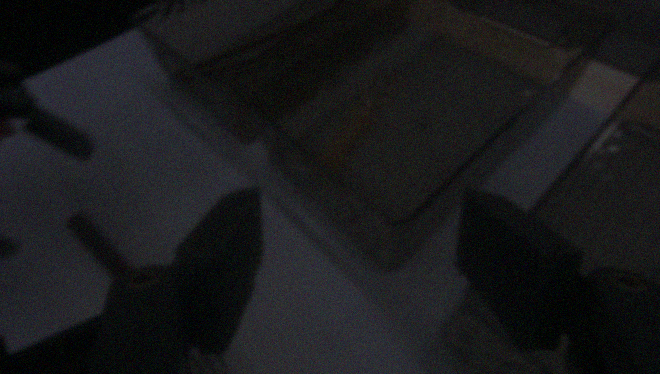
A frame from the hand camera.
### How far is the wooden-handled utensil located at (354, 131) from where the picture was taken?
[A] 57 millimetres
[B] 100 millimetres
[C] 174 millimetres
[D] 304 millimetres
[D]

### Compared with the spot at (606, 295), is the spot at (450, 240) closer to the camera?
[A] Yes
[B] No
[B]

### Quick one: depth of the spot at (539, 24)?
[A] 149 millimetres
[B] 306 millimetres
[B]

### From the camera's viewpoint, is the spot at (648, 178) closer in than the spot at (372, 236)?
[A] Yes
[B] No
[B]

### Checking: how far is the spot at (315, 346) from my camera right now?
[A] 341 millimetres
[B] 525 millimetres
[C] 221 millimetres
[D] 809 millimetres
[C]

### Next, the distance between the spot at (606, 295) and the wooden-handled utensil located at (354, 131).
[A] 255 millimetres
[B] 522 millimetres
[A]

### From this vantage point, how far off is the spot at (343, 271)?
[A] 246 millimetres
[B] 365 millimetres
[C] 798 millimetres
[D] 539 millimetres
[A]

